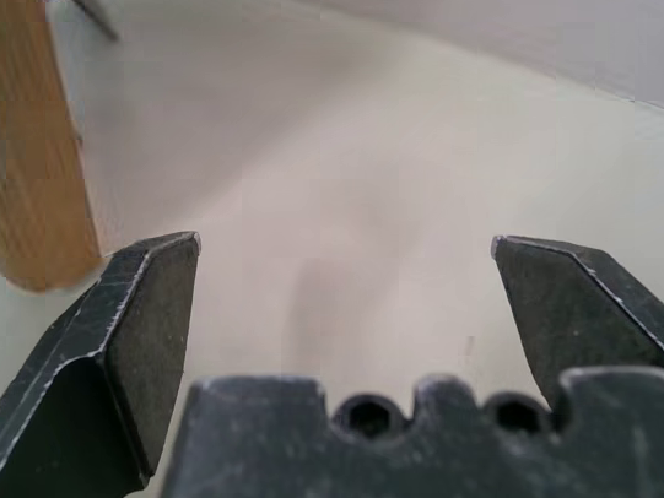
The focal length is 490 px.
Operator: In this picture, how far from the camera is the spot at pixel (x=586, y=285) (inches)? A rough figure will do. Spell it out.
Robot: Three inches
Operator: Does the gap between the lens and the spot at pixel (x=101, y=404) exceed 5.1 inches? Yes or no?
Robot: No
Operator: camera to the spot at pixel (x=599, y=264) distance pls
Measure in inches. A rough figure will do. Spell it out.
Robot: Three inches
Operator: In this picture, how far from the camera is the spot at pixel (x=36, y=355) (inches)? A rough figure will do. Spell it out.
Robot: Two inches
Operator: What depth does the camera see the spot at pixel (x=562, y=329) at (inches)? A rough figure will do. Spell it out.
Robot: Three inches
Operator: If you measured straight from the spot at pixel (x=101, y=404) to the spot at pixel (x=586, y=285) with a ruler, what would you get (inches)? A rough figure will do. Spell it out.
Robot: Three inches
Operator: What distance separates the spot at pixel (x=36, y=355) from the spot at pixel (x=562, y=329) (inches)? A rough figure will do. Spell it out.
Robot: Three inches
